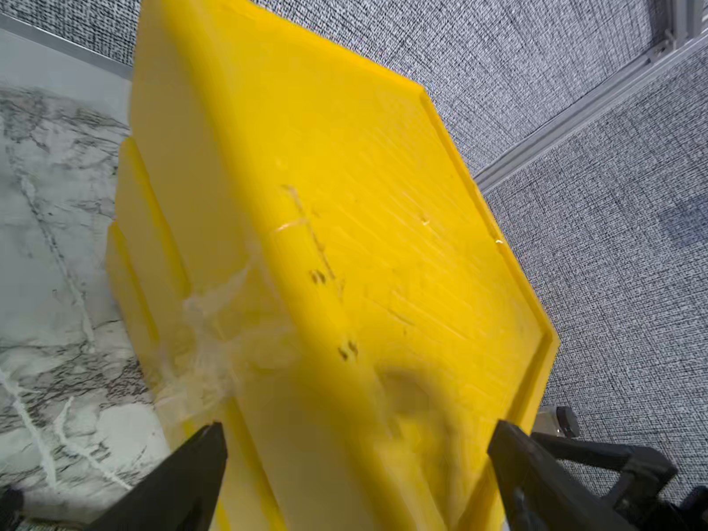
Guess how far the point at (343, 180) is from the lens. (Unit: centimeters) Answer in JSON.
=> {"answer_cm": 11.2}
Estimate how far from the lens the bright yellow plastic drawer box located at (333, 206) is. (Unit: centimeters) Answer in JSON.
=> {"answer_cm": 10.4}
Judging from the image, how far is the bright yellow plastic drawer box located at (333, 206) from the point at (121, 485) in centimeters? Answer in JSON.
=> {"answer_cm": 23.6}
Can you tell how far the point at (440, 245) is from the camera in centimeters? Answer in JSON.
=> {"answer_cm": 14.7}
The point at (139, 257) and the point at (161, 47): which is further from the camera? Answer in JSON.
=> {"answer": "point at (139, 257)"}
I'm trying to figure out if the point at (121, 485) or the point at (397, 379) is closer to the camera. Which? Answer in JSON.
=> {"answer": "point at (397, 379)"}
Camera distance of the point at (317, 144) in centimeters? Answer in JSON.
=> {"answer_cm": 11.1}
